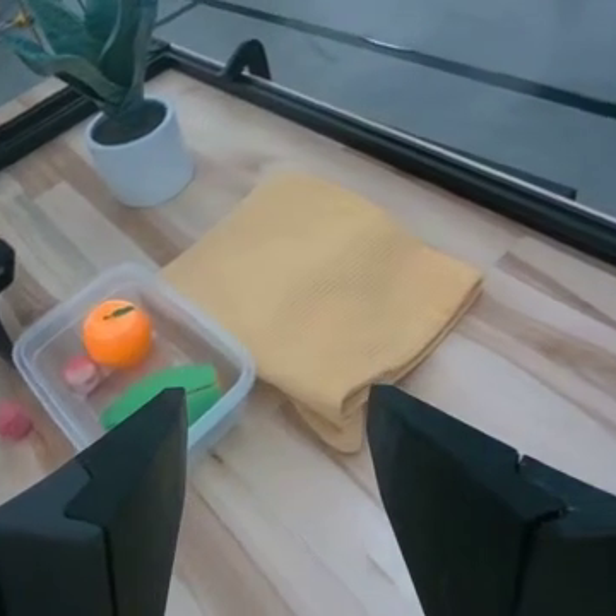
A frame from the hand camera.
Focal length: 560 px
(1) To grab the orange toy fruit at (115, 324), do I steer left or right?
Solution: left
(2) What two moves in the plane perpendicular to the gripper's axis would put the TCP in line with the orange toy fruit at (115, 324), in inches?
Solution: 3.7 inches to the left; 3.9 inches down
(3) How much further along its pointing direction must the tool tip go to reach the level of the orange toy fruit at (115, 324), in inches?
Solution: approximately 11.4 inches
